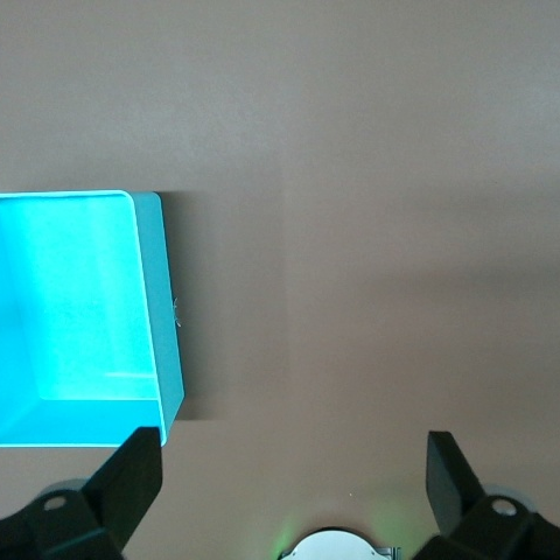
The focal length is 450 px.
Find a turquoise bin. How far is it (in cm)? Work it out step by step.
Position in the image: (58, 292)
Edge pixels: (60, 193), (67, 446)
Size in pixels = sqrt((67 - 60)^2 + (446 - 193)^2) = 253 px
Physical size: about 33.1 cm
Distance = focal length * physical size / size in pixels = 450 * 33.1 / 253 = 58.9 cm
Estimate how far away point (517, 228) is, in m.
0.58
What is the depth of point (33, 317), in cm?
64.2
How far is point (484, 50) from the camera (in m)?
0.53
